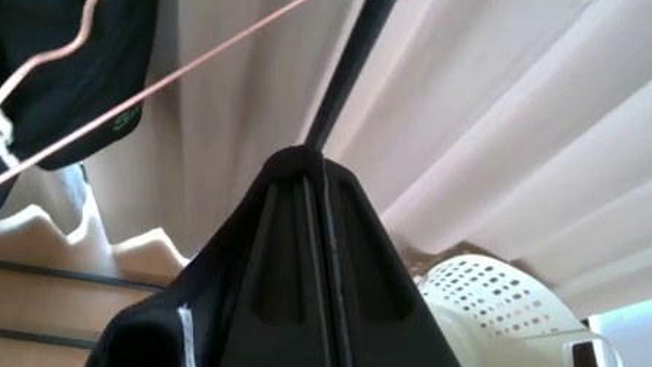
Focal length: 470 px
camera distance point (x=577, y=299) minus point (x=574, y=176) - 46.0 cm
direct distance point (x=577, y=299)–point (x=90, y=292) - 122.5 cm
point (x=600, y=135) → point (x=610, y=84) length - 10.4 cm
